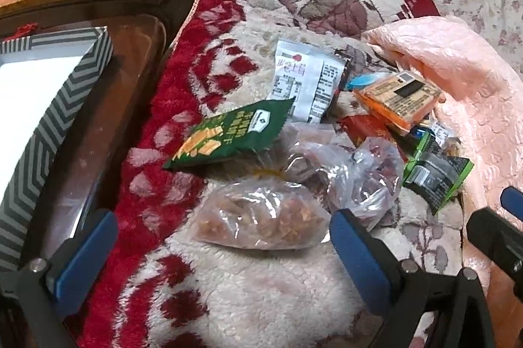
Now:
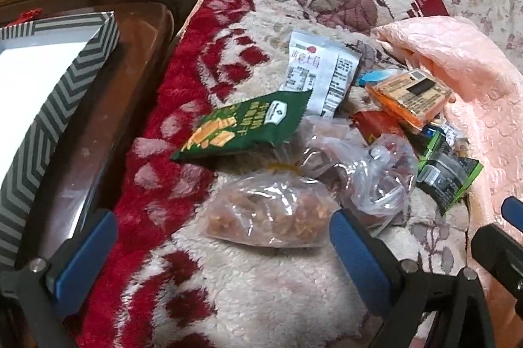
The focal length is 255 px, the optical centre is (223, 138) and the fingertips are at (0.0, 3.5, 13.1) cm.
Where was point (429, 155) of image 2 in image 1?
[419, 155]
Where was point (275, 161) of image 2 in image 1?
[260, 167]
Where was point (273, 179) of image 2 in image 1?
[258, 184]
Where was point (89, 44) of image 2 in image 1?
[84, 59]
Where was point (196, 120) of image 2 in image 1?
[187, 130]
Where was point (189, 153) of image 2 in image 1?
[180, 162]
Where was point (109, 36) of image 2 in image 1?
[103, 50]
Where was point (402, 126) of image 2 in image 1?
[389, 128]
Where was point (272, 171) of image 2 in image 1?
[257, 177]
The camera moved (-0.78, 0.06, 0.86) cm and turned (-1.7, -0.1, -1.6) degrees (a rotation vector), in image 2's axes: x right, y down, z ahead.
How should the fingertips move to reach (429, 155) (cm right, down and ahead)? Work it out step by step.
Same point in image 1: (419, 155)
Lens distortion: too large to triangulate
Estimated depth ≈ 18.0 cm
Right of the camera ≈ 19.4 cm
Down from the camera ≈ 1.6 cm
From the fingertips = (right, down, depth) - fingertips = (19.4, 1.6, 18.0) - (0.0, 3.5, 13.1) = (19.4, -1.9, 4.9) cm
Would the fingertips close on that exact spot? no
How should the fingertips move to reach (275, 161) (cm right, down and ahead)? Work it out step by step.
Same point in image 1: (260, 167)
Lens distortion: small
With the camera's turn undone = (260, 167) rotated by (1.7, 0.1, 1.6) degrees = (260, 160)
Disparity in x = 260 - 275 = -15 px
Pixels from centre = 260 - 223 = 37 px
Depth = (focal length × move right - pixels from centre × move ahead) / disparity = (255 × (-0.78) - 37 × 0.86) / (-15) = (-198.9 - 31.82) / (-15) = -230.72 / (-15) = 15.4 cm
Right of the camera = (x - centre x) × depth / focal length = (275 - 223) × 15.4 / 255 = 3.1 cm
Down from the camera = (y - centre y) × depth / focal length = (161 - 138) × 15.4 / 255 = 1.4 cm
From the fingertips = (right, down, depth) - fingertips = (3.1, 1.4, 15.4) - (0.0, 3.5, 13.1) = (3.1, -2.1, 2.3) cm
Would the fingertips close on that exact spot? no
